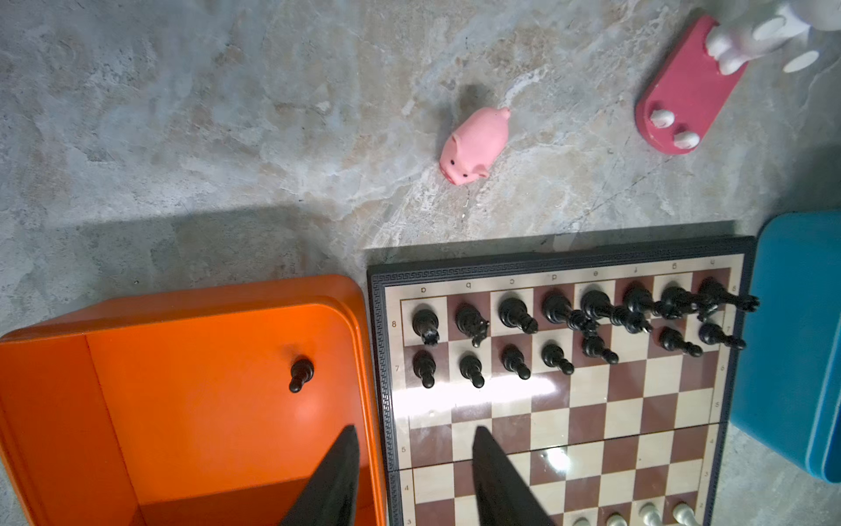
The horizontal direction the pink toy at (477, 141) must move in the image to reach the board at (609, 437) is right.
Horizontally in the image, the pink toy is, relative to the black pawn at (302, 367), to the right.
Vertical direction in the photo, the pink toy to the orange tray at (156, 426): down.
